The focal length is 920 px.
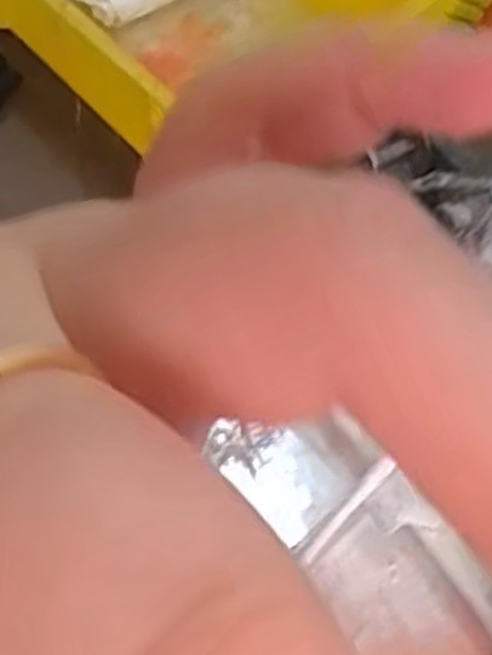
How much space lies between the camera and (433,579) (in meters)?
0.359

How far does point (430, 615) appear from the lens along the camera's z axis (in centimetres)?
35.6

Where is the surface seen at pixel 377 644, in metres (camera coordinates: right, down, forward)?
(0.049, 0.116, 0.353)

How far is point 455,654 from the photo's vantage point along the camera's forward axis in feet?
1.134

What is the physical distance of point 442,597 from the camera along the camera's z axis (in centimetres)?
35.7

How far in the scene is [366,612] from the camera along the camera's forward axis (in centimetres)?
36.0

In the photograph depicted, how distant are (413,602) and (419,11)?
288 mm

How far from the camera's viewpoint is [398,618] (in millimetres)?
358

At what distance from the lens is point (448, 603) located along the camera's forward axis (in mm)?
356

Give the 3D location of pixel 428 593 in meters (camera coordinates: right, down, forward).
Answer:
(0.070, 0.100, 0.358)

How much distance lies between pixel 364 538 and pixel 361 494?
0.026 m

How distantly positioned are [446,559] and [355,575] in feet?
0.119

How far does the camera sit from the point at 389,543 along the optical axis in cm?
36.8

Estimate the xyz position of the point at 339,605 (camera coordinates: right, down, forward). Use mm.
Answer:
(36, 104, 361)

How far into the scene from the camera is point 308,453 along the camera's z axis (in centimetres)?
38.8
